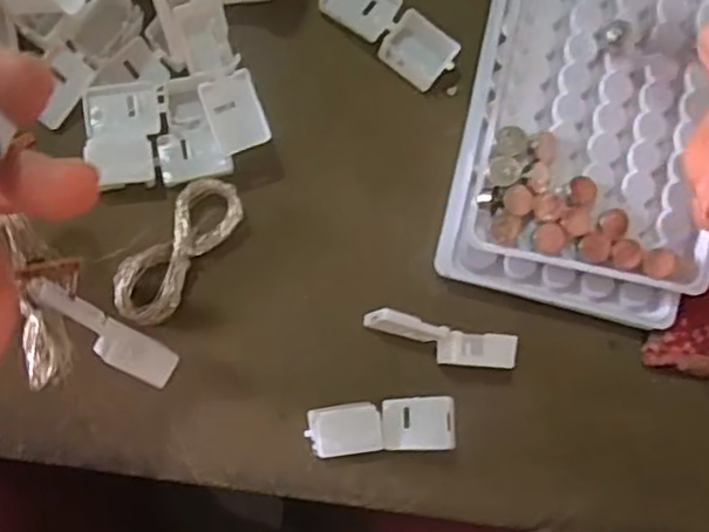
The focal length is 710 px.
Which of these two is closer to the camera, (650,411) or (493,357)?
(493,357)

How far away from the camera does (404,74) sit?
0.299 m

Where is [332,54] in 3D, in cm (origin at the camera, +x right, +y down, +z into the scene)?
(-1.1, -8.3, 29.4)

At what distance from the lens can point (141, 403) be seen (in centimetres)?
25.5

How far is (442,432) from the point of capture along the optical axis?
0.263 metres

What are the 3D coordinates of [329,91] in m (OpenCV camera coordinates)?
(-0.012, -0.068, 0.292)

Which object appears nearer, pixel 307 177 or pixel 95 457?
pixel 95 457

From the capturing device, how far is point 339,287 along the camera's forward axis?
281 mm

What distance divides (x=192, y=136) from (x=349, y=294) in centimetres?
8.6

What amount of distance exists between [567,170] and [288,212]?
104mm

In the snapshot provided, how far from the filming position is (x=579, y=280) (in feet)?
0.977

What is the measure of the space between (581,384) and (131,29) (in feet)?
0.733

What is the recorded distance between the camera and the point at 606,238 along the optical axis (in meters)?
0.286

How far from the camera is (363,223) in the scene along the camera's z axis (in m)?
0.286

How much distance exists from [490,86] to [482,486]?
15.5cm

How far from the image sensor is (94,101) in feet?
0.846

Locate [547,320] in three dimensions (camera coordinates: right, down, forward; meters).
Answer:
(0.074, 0.023, 0.301)

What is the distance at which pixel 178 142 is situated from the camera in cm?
26.7

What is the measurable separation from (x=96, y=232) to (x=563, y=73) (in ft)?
0.605

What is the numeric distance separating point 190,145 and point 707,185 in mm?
173

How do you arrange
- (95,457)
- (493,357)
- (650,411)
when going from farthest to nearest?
(650,411) > (493,357) > (95,457)

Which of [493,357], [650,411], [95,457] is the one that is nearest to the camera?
[95,457]

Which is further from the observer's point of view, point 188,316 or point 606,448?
point 606,448
